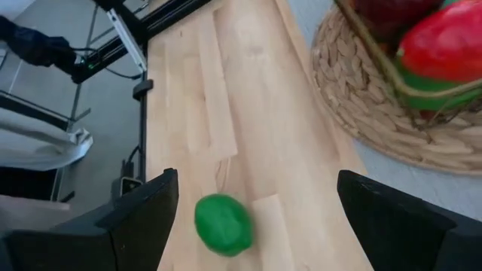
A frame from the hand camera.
30 mm of clearance, enough for the lime?
A. Yes
B. No
-> B.
how far away is the lime from the camera in this shot
A. 425 mm
B. 200 mm
C. 291 mm
-> C.
